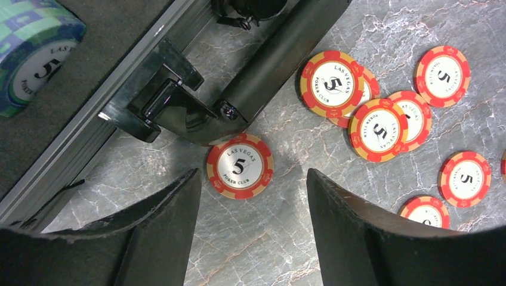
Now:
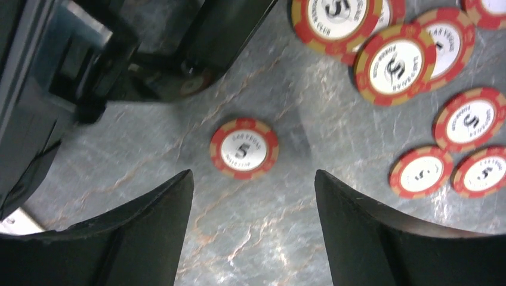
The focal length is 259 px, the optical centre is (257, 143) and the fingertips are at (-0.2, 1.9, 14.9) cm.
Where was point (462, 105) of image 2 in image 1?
[434, 165]
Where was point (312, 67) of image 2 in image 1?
[315, 129]
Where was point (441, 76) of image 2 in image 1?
[414, 139]
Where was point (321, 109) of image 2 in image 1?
[324, 165]
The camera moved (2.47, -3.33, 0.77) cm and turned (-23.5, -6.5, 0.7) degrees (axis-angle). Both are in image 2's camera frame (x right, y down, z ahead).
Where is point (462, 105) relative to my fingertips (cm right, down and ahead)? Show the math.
Same point in image 1: (434, 165)
Lens distortion: small
Without the rotation = (434, 165) rotated by (23.5, 6.5, -0.7) degrees = (493, 50)
Disparity in y = 50 - 105 = -55 px
Pixels from centre = 50 - 143 = -93 px
Depth = (focal length * move down - pixels from centre * move ahead) / disparity = (259 * (-3.33) - (-93) * 0.77) / (-55) = (-862.47 - (-71.61)) / (-55) = -790.86 / (-55) = 14.4 cm
Right of the camera: about 11.6 cm
Down from the camera: about -2.2 cm
From the fingertips = (right, down, depth) - fingertips = (11.6, -2.2, 14.4) - (-0.2, 1.9, 14.9) = (11.8, -4.1, -0.5) cm
Would closing now pinch that exact spot? no
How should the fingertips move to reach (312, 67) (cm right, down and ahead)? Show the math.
Same point in image 1: (315, 129)
Lens distortion: small
Without the rotation = (315, 129) rotated by (23.5, 6.5, -0.7) degrees = (355, 9)
Disparity in y = 9 - 67 = -58 px
Pixels from centre = 9 - 143 = -134 px
Depth = (focal length * move down - pixels from centre * move ahead) / disparity = (259 * (-3.33) - (-134) * 0.77) / (-58) = (-862.47 - (-103.18)) / (-58) = -759.29 / (-58) = 13.1 cm
Right of the camera = (x - centre x) * depth / focal length = (312 - 257) * 13.1 / 259 = 2.8 cm
Down from the camera = (y - centre y) * depth / focal length = (67 - 143) * 13.1 / 259 = -3.8 cm
From the fingertips = (right, down, depth) - fingertips = (2.8, -3.8, 13.1) - (-0.2, 1.9, 14.9) = (3.0, -5.7, -1.8) cm
Would closing now pinch that exact spot? no
